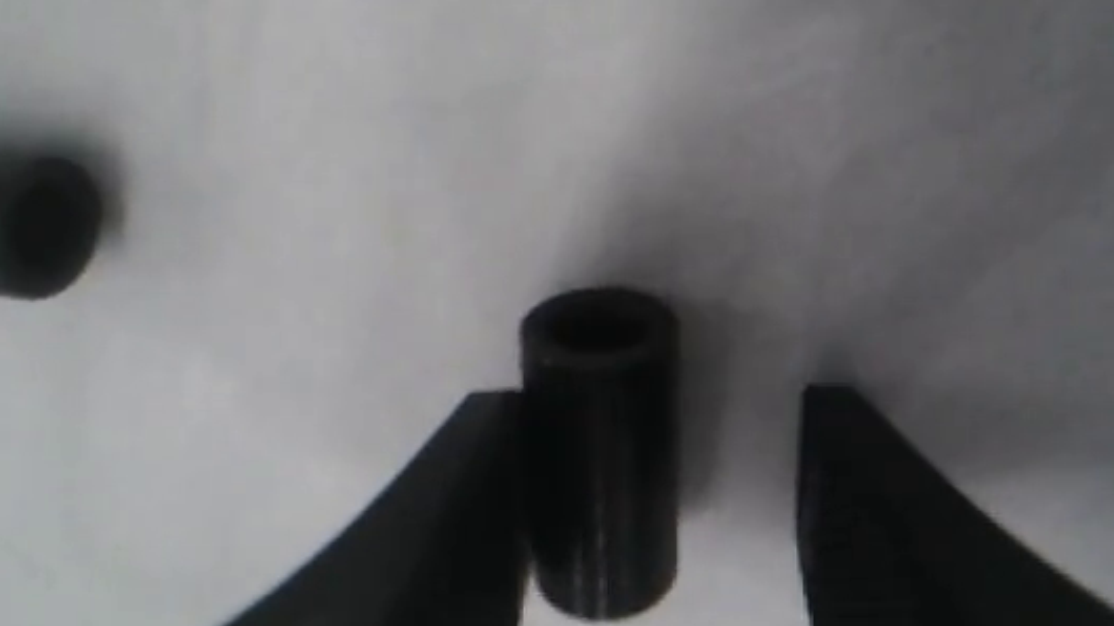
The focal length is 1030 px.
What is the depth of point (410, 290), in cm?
13.8
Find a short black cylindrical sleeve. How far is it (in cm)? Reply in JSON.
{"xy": [602, 456], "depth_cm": 11.4}
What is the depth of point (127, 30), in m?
0.133
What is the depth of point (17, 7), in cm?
13.6
